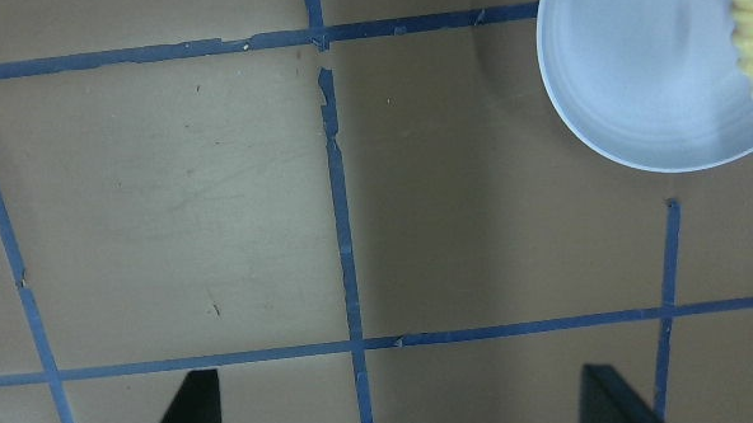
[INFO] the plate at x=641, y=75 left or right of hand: right
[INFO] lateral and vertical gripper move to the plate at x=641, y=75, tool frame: 7.3 in to the right, 3.8 in up
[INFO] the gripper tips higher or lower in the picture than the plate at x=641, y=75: lower
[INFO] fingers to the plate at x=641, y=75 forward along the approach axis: 9.7 in
